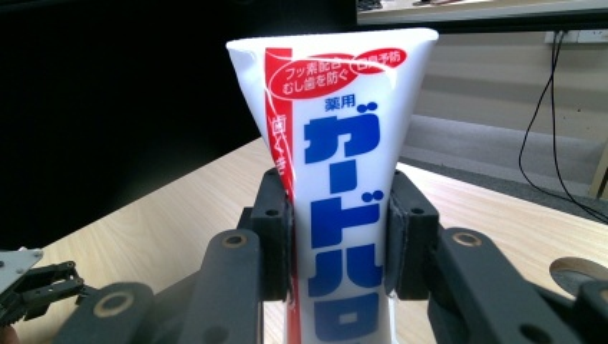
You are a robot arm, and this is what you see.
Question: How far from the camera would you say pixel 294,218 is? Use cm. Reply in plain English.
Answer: Roughly 8.4 centimetres from the viewpoint.

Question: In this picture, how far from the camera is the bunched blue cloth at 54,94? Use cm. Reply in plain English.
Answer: There isn't a bunched blue cloth in this view.

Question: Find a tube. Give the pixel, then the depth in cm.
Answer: 343,187, 8.1 centimetres

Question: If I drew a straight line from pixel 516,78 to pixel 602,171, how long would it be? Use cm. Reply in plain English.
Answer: Around 44.6 centimetres.

